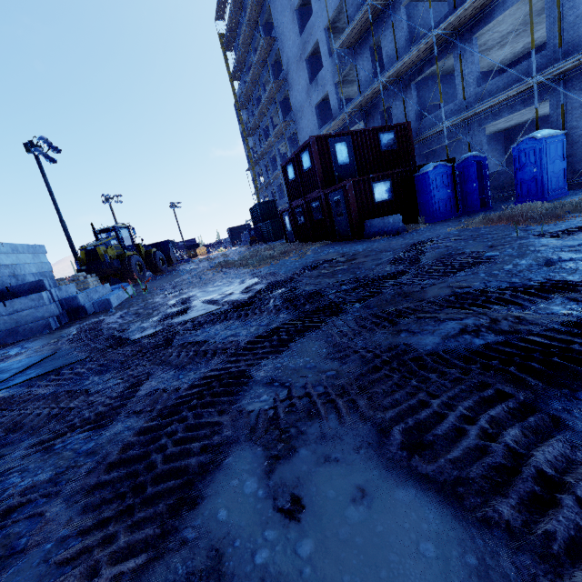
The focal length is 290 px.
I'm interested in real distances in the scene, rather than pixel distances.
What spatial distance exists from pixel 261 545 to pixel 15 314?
399 inches

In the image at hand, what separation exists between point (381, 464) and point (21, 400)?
441 cm

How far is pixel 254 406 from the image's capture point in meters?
2.34

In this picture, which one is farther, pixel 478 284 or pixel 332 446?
pixel 478 284

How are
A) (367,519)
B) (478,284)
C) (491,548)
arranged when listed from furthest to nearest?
1. (478,284)
2. (367,519)
3. (491,548)

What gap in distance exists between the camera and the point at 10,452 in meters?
2.57

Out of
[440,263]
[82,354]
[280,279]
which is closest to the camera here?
[82,354]

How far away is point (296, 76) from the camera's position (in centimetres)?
2911

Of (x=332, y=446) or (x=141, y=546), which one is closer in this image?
(x=141, y=546)

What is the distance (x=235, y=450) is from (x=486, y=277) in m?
3.92

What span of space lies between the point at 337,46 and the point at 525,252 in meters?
22.0

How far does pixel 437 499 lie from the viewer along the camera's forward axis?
4.30 feet

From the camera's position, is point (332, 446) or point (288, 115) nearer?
point (332, 446)

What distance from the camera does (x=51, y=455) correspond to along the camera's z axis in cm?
224

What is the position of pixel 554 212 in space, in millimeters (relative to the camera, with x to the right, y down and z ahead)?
(5912, -1767, 6535)

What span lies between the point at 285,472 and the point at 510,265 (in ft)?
14.5

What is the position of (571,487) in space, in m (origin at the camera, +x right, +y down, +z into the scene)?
(1.07, 0.75, 1.11)

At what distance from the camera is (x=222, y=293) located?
8.52m

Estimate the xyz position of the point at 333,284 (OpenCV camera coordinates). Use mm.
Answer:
(878, -142, 6039)

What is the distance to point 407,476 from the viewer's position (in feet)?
4.56

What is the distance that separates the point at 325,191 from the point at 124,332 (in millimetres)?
11384

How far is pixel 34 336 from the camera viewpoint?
25.5ft

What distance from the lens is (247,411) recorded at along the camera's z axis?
2295 mm
